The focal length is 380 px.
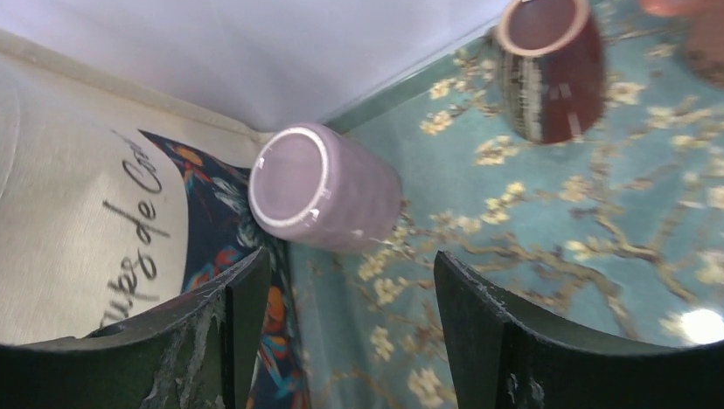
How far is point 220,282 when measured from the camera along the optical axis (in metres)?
0.106

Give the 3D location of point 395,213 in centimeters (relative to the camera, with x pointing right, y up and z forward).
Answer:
(2.7, -0.7, 30.0)

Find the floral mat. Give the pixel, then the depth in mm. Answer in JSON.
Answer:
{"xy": [534, 222], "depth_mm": 252}

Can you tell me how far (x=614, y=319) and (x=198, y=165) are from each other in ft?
0.915

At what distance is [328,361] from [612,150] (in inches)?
10.20

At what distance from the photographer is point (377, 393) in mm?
284

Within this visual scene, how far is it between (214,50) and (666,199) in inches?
12.95

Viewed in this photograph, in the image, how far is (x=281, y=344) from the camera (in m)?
0.267

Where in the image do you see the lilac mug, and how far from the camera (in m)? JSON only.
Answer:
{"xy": [324, 200], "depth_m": 0.240}

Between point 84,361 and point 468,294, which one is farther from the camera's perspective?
point 468,294

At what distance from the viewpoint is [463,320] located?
108 millimetres

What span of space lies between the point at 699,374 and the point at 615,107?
0.838 feet

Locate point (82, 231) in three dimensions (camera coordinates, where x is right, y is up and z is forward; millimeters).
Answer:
(-122, -12, 164)

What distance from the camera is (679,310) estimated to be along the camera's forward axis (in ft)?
0.673

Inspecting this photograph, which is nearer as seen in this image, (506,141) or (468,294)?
(468,294)

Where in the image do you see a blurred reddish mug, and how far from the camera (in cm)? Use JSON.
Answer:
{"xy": [704, 34], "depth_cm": 20.3}

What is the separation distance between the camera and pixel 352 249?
301 mm

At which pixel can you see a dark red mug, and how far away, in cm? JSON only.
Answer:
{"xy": [555, 68], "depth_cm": 19.3}

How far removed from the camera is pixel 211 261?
0.218 meters

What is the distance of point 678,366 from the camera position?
0.132ft

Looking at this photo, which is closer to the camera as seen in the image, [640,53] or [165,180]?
[165,180]
